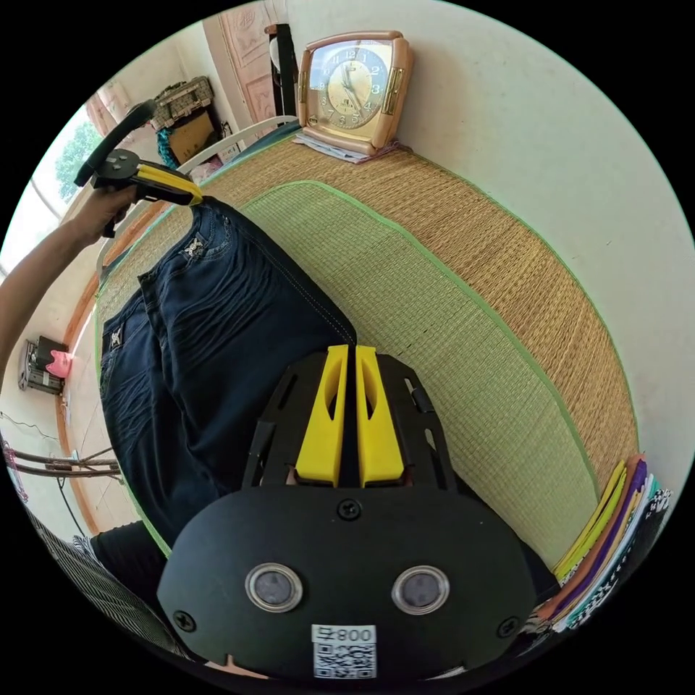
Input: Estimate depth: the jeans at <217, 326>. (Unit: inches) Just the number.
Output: 12.2
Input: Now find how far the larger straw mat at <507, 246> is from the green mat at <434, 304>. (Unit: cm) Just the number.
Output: 25.8
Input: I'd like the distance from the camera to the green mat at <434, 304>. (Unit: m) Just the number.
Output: 0.317
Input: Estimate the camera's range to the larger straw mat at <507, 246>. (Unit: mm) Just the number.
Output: 335
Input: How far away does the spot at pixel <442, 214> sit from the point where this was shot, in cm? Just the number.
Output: 35.8
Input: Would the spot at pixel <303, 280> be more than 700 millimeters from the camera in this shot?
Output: no
